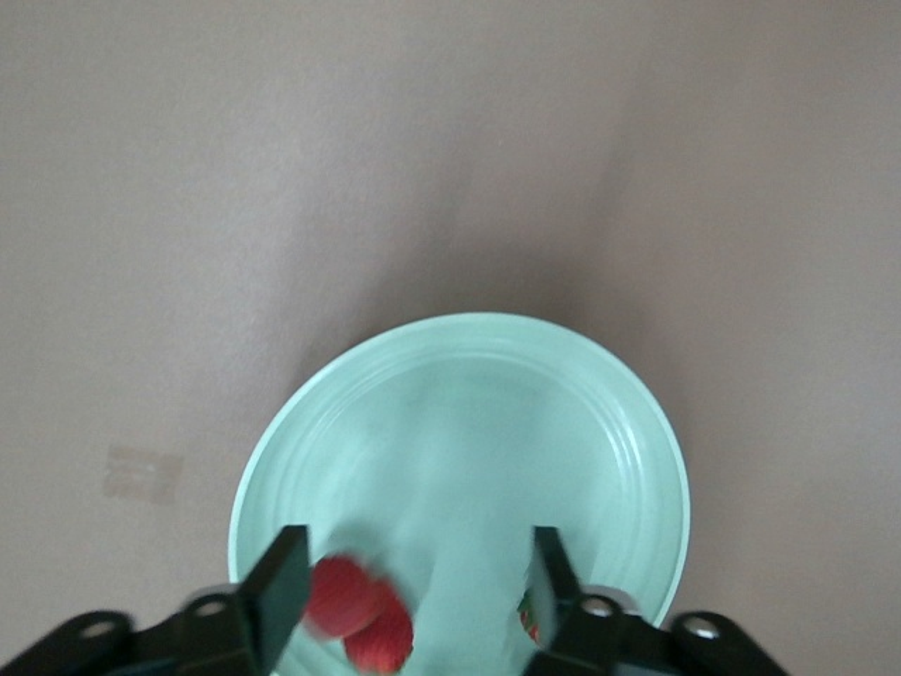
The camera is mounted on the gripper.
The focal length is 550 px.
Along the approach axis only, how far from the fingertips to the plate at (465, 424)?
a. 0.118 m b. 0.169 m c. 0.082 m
c. 0.082 m
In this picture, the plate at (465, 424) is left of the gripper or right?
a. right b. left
a. right
